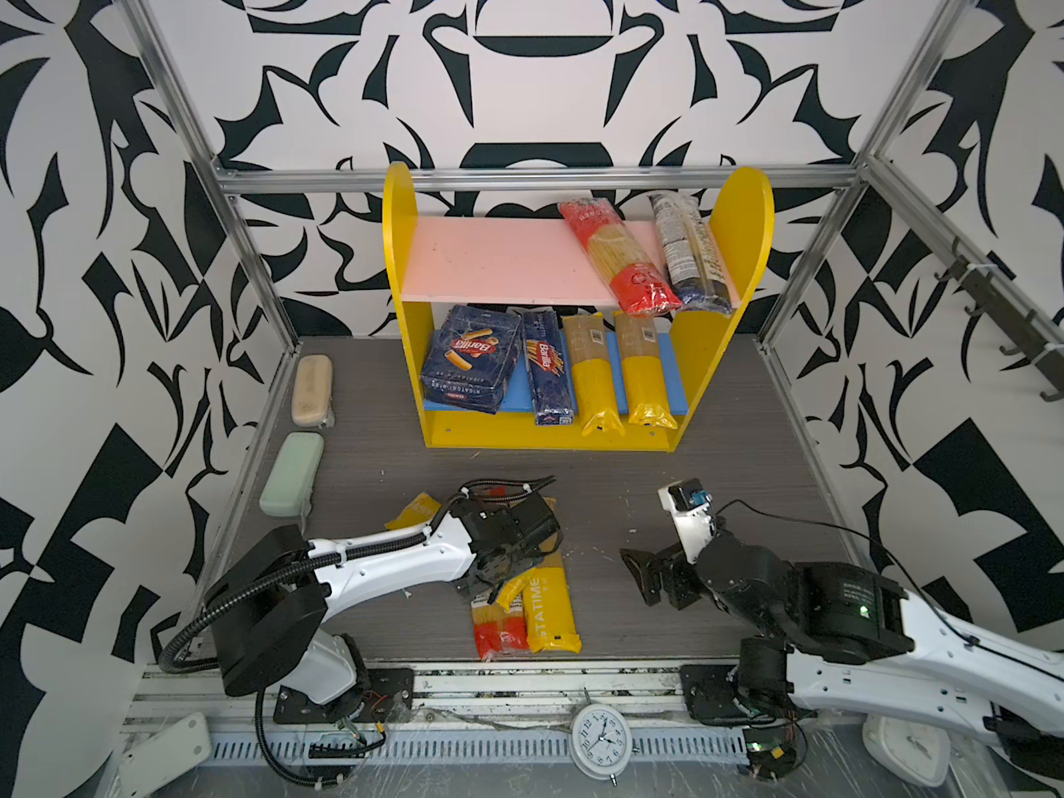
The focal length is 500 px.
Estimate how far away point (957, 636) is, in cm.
45.2
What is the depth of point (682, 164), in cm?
94.9
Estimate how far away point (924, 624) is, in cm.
45.6
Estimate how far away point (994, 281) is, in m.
0.674
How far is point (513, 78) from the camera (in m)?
0.830
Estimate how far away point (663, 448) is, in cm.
103.5
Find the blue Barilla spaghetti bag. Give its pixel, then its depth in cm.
(550, 380), 91.6 cm
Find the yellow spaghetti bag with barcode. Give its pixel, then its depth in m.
(646, 373), 0.949 m
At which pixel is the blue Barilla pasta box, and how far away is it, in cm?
(468, 349), 92.6 cm
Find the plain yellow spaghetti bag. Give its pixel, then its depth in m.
(584, 333), 1.007 m
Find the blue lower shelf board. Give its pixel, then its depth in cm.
(667, 347), 100.9 cm
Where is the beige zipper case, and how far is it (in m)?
(312, 394), 1.078 m
